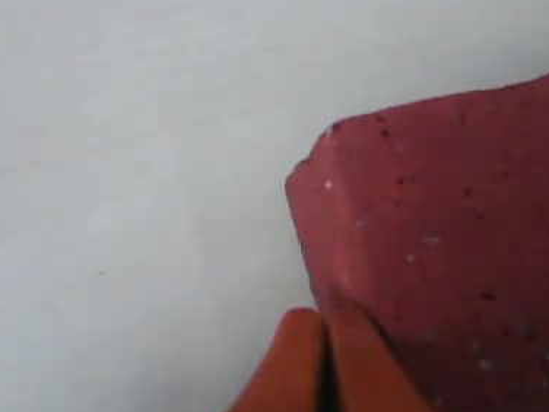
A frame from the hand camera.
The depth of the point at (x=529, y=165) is 11.7 cm.
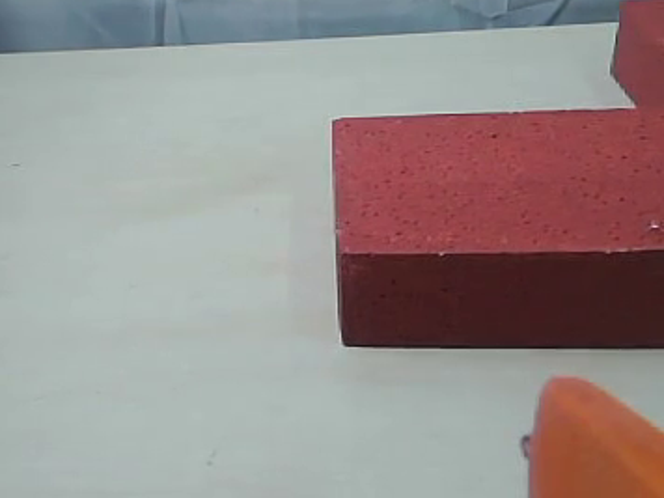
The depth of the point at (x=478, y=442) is 36.8 cm.
